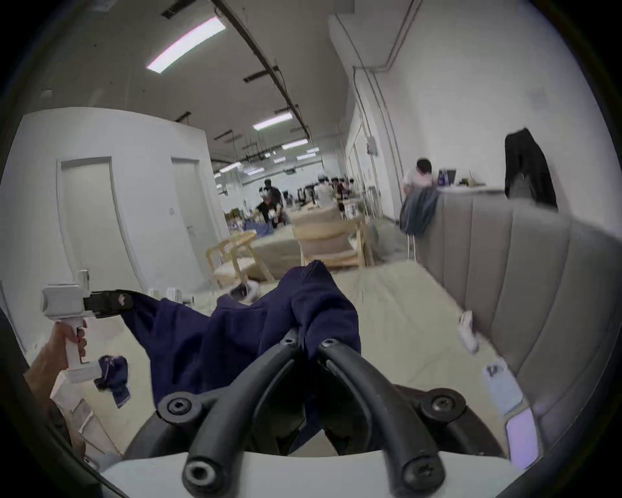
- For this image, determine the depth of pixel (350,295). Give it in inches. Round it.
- Around 31 in.
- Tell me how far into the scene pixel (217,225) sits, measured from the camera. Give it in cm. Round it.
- Depth: 355 cm.
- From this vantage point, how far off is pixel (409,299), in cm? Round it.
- 64 cm from the camera.
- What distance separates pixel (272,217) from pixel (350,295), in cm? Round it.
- Around 286 cm.
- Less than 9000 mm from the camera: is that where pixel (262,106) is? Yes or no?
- yes
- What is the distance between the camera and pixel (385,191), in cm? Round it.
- Estimated at 361 cm.
